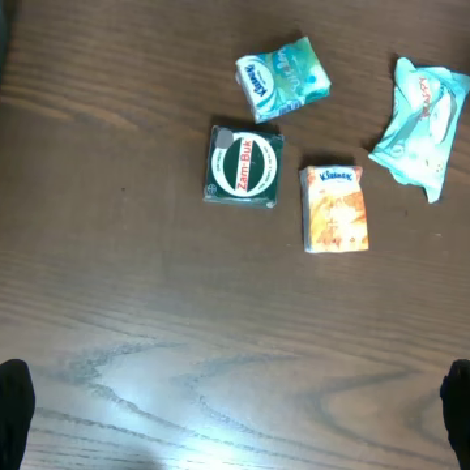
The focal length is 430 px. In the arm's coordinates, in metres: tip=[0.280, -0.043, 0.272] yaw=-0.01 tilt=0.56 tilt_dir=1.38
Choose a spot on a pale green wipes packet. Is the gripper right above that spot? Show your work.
Pale green wipes packet: at (281, 76)
Where the gripper would land: (196, 303)
Error right in the picture ≈ 0.067 m
Error up in the picture ≈ 0.193 m
Picture right, in the arm's axes = (cos(yaw), sin(yaw)) = (cos(-0.01), sin(-0.01)) = (1.000, -0.010)
Picture up, in the arm's axes = (-sin(yaw), cos(yaw)) = (0.010, 1.000)
Move = error right × picture right + error up × picture up = 0.067 × (1.000, -0.010) + 0.193 × (0.010, 1.000) = (0.069, 0.192) m
New position = tip + move = (0.280, -0.043) + (0.069, 0.192) = (0.349, 0.149) m
Distance to move = √(0.069² + 0.192²) = 0.204 m
Lined up (within 0.02 m)? 0.204 ≥ 0.02, so no
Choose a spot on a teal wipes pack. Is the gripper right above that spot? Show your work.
Teal wipes pack: at (411, 152)
Where the gripper would land: (196, 303)
Error right in the picture ≈ 0.191 m
Error up in the picture ≈ 0.138 m
Picture right, in the arm's axes = (cos(yaw), sin(yaw)) = (cos(-0.01), sin(-0.01)) = (1.000, -0.010)
Picture up, in the arm's axes = (-sin(yaw), cos(yaw)) = (0.010, 1.000)
Move = error right × picture right + error up × picture up = 0.191 × (1.000, -0.010) + 0.138 × (0.010, 1.000) = (0.192, 0.136) m
New position = tip + move = (0.280, -0.043) + (0.192, 0.136) = (0.472, 0.093) m
Distance to move = √(0.192² + 0.136²) = 0.235 m
Lined up (within 0.02 m)? 0.235 ≥ 0.02, so no
